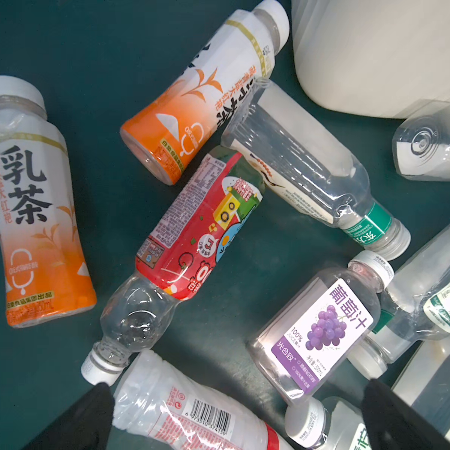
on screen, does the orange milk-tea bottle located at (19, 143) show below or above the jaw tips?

above

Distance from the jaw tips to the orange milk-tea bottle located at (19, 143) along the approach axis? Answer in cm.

14.4cm

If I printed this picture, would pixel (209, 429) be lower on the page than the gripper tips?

yes

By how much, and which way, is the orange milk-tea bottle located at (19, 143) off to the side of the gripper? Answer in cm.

left: 16.2cm

